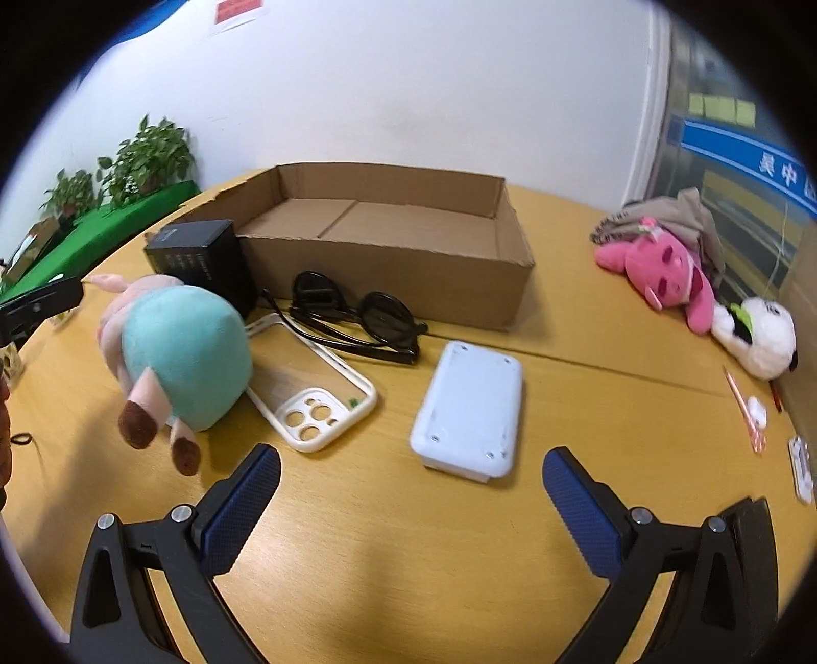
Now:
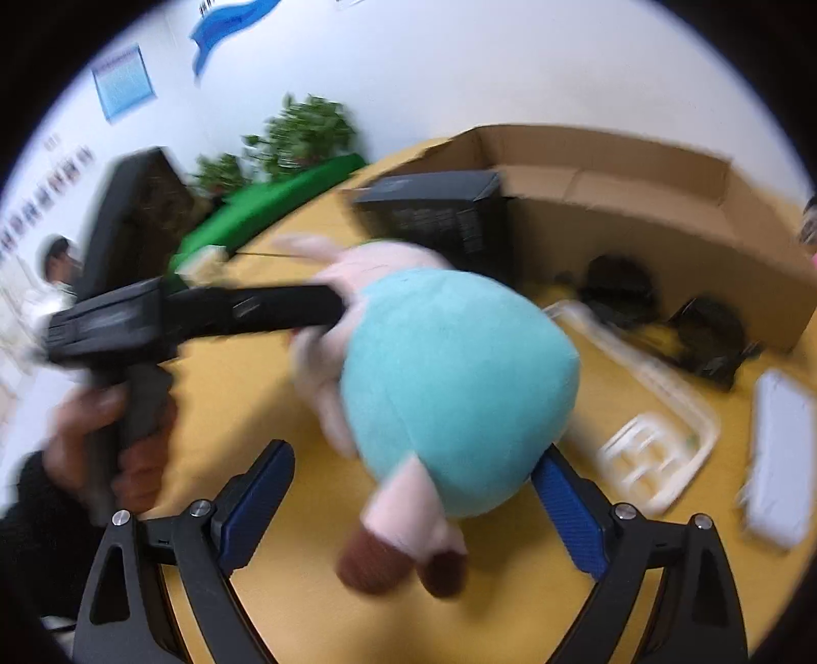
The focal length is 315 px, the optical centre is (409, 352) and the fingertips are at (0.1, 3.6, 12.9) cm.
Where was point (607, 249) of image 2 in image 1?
[304, 267]
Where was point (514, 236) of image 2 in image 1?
[248, 265]
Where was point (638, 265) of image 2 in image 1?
[326, 274]
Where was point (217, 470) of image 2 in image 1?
[75, 458]
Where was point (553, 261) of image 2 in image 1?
[274, 281]
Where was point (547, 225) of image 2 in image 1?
[266, 255]
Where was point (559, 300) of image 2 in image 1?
[279, 310]
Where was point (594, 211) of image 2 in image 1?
[294, 240]
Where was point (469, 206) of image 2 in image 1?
[203, 250]
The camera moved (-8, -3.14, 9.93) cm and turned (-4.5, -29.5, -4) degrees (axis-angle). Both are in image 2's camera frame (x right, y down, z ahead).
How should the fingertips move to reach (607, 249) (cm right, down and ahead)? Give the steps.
Same point in image 1: (304, 267)
Lens distortion: too large to triangulate
Depth by eye ≈ 17.3 cm
Right of the camera ≈ 13.3 cm
Down from the camera ≈ -6.9 cm
From the fingertips = (right, down, depth) − fingertips = (13.3, -6.9, 17.3) − (0.1, 3.6, 12.9) = (13.2, -10.5, 4.4) cm
Between the fingers? no
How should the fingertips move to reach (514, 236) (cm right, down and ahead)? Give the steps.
Same point in image 1: (248, 265)
Lens distortion: too large to triangulate
Depth by eye ≈ 22.2 cm
Right of the camera ≈ 8.1 cm
Down from the camera ≈ -9.0 cm
From the fingertips = (right, down, depth) − fingertips = (8.1, -9.0, 22.2) − (0.1, 3.6, 12.9) = (8.0, -12.6, 9.3) cm
Between the fingers? no
